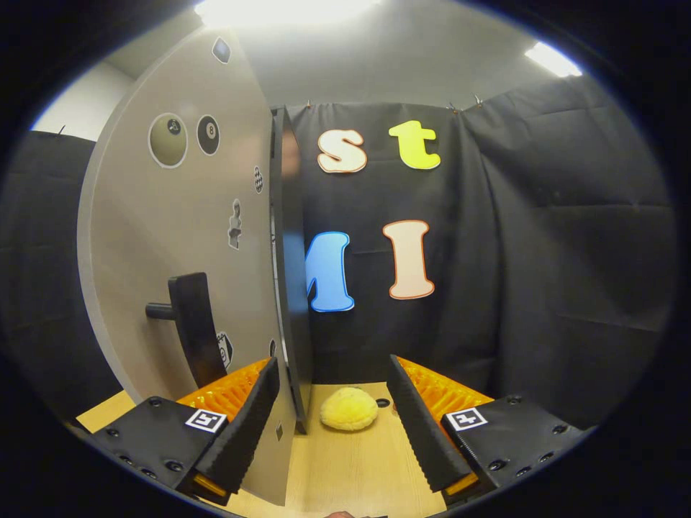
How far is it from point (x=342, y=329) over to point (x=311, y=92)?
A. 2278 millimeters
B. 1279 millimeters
B. 1279 millimeters
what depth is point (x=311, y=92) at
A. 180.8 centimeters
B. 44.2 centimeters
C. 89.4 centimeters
C. 89.4 centimeters
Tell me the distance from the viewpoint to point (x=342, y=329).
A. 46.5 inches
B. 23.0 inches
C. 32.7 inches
C. 32.7 inches
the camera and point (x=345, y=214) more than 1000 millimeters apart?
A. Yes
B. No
B. No
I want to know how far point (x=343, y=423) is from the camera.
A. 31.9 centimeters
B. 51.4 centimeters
B. 51.4 centimeters
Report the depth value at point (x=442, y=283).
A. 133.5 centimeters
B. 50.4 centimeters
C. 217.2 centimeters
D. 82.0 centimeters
D. 82.0 centimeters
